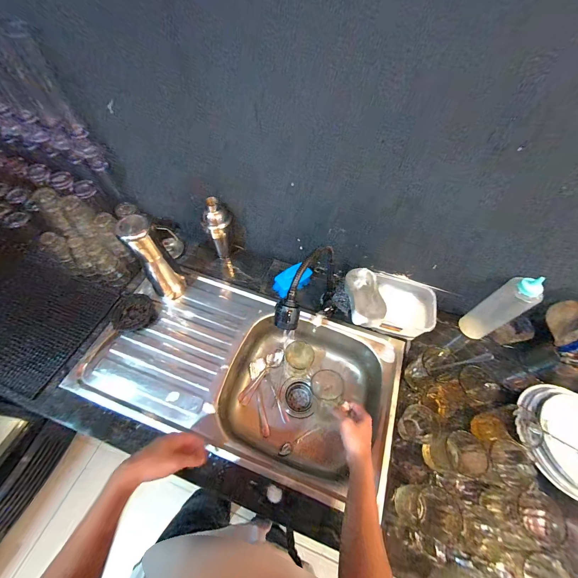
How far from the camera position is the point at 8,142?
0.757m

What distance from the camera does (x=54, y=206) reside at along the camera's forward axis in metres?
0.690

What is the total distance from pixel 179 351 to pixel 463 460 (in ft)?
2.222

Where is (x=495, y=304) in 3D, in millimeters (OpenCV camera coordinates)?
(496, 37, 645)

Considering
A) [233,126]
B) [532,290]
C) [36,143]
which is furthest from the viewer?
[36,143]

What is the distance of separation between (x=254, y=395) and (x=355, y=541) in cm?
38.3

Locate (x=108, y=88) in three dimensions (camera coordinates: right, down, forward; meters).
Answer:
(-0.418, -0.464, 0.622)

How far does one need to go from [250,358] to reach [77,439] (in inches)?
44.07

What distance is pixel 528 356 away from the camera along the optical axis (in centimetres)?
70.3

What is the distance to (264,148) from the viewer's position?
690 mm

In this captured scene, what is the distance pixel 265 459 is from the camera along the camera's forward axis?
0.593 metres

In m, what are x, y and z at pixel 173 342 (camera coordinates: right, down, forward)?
(-0.298, 0.139, 0.696)

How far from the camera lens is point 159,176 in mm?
789

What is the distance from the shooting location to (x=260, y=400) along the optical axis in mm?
730

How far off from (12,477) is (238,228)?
1.263 meters

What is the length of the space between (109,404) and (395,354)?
2.273 ft

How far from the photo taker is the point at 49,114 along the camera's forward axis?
26.28 inches

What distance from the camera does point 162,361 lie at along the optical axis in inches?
26.54

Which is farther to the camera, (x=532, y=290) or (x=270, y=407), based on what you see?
(x=270, y=407)

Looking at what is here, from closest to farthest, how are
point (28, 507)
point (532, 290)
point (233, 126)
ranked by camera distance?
point (532, 290) → point (233, 126) → point (28, 507)

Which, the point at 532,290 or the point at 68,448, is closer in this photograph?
the point at 532,290

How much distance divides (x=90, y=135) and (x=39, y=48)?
6.87 inches

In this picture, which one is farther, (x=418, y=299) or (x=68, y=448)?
(x=68, y=448)
